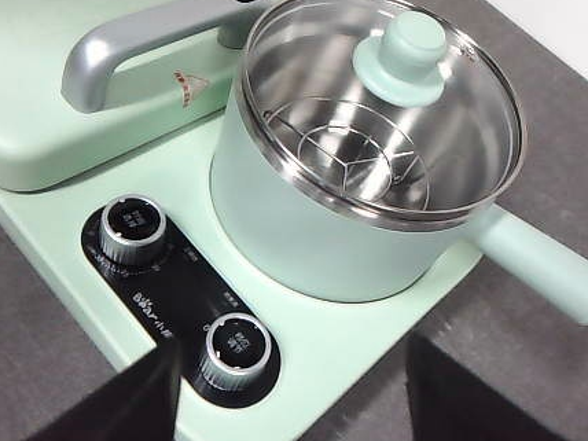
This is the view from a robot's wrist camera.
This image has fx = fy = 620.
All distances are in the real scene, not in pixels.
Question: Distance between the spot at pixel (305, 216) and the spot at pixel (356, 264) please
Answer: 1.6 in

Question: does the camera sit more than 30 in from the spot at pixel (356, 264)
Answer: No

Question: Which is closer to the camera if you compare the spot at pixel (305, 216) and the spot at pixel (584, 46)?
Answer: The spot at pixel (305, 216)

